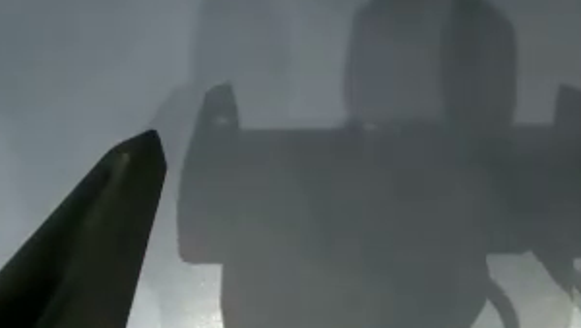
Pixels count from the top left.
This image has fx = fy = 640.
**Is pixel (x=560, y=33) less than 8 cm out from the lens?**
No.

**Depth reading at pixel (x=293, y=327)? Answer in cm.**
Approx. 16.9 cm.

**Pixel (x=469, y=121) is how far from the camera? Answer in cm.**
Approx. 16.7 cm.

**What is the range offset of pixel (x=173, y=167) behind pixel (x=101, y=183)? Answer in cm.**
Approx. 5.8 cm.

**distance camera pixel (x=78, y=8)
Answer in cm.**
Approx. 17.9 cm.

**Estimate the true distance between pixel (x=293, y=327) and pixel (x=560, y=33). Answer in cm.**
Approx. 10.7 cm.

